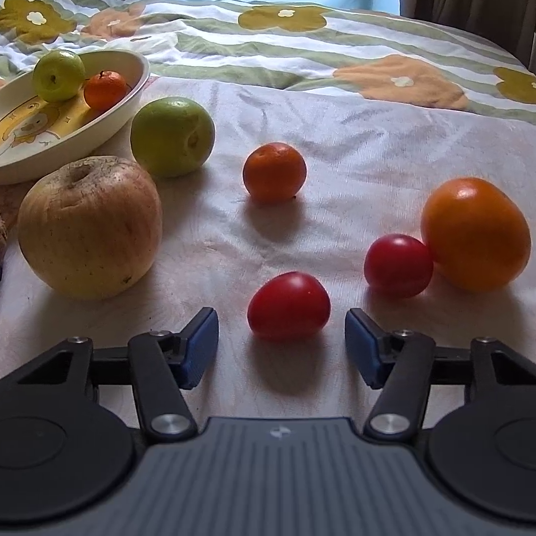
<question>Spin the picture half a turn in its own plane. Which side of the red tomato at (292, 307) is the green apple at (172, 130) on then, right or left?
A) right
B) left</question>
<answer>A</answer>
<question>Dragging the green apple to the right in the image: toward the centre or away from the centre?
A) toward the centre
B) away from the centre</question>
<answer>A</answer>
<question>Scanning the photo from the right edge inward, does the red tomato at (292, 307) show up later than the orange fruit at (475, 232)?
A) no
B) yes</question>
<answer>B</answer>
